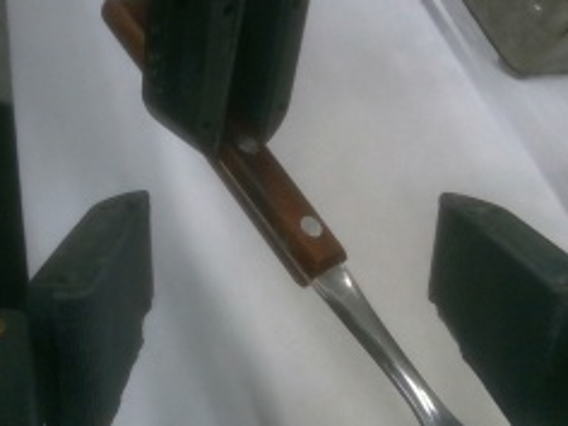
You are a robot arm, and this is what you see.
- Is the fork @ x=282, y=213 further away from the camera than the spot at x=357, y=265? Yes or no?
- No
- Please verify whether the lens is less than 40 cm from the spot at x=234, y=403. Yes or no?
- Yes
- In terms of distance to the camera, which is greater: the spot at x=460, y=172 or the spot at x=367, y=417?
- The spot at x=460, y=172
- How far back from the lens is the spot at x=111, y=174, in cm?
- Approximately 18.3 cm
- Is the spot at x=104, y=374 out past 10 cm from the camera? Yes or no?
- No
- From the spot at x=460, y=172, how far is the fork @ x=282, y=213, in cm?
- Approximately 13.5 cm
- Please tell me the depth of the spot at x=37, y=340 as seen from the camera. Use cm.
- Approximately 6.6 cm
